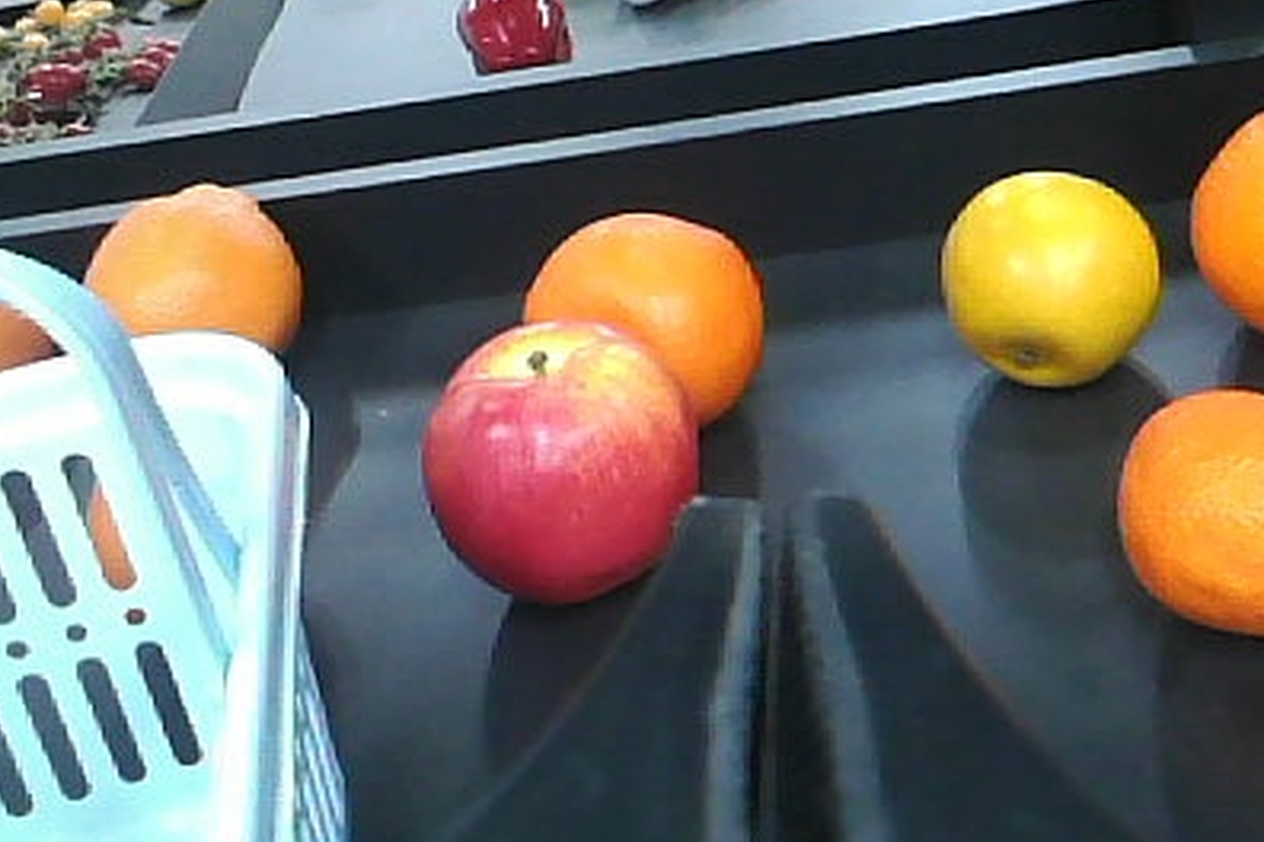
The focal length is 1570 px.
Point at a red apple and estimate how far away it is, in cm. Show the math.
Position in the image: (560, 444)
Edges: (493, 580), (628, 338)
Span in pixels = √((628 − 493)² + (580 − 338)²) = 277 px
Physical span ≈ 9.5 cm
Distance from the camera = focal length × physical span ÷ span in pixels = 1570 × 9.5 ÷ 277 = 53.8 cm
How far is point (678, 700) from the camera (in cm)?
8.5
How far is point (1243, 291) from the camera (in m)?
0.62
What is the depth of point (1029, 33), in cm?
85.4
